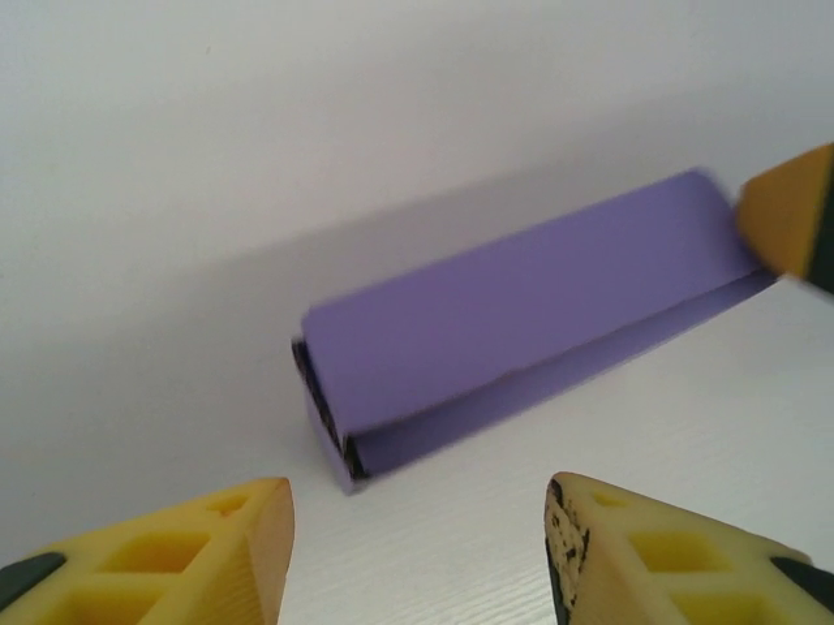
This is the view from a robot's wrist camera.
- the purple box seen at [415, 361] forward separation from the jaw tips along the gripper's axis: 5 cm.
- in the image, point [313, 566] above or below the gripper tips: Below.
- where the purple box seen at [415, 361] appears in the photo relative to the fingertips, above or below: Above.
